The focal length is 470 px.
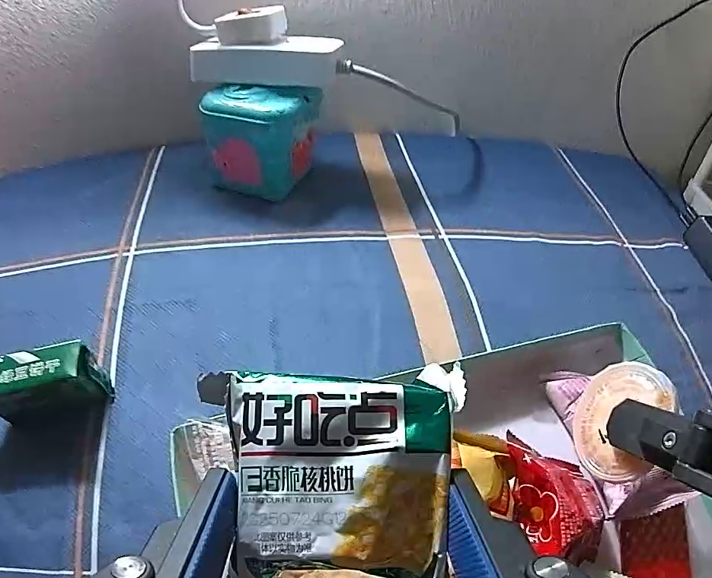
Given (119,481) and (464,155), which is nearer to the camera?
(119,481)

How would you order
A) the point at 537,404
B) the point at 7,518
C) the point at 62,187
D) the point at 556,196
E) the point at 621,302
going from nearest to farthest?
the point at 7,518, the point at 537,404, the point at 621,302, the point at 62,187, the point at 556,196

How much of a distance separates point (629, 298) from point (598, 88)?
0.28 metres

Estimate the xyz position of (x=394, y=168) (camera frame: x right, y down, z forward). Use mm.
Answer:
(36, -113, 427)

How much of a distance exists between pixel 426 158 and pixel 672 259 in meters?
0.28

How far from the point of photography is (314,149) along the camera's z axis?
1.432 ft

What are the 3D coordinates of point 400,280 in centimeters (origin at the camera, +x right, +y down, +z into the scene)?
(3.1, -0.6, 32.6)

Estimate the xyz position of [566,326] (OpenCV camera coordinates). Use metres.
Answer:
(0.154, 0.023, 0.318)

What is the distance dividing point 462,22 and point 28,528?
522 mm

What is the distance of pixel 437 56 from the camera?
421mm

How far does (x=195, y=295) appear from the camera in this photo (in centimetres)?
29.8

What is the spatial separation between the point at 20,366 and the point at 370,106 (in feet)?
1.27

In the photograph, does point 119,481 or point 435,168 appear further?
point 435,168

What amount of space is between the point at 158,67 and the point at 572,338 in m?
0.40

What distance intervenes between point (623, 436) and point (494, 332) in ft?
0.54

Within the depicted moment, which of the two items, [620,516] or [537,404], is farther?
[537,404]

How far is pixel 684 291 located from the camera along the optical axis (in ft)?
1.23

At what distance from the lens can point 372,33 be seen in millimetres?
394

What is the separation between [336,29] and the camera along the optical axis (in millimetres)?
385

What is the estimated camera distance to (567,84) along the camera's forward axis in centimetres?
45.8

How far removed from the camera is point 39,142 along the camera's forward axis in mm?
382

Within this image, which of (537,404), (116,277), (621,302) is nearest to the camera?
(537,404)

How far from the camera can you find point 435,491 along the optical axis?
0.11 metres
